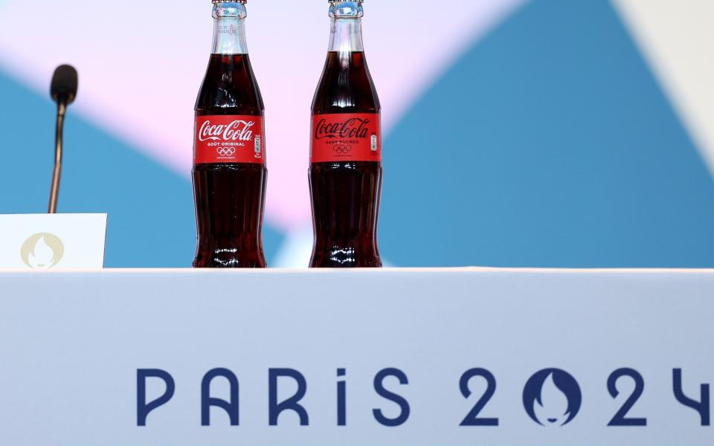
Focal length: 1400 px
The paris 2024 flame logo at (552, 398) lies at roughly 1.02 m from the camera.
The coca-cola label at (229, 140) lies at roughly 1.17 m from the camera.
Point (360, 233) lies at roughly 1.28 m from the camera.
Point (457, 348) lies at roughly 1.03 m from the camera.
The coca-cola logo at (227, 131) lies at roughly 1.17 m from the camera.
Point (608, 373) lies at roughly 1.02 m from the camera.
